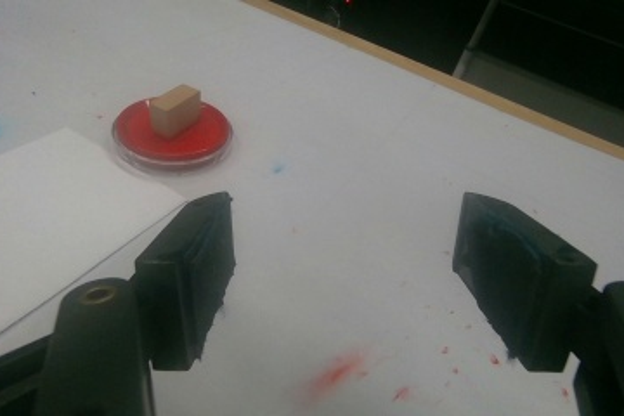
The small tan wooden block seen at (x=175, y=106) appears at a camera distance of 243 mm.
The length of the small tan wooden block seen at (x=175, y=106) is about 38 mm.
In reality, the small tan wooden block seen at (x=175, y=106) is 25 mm wide.
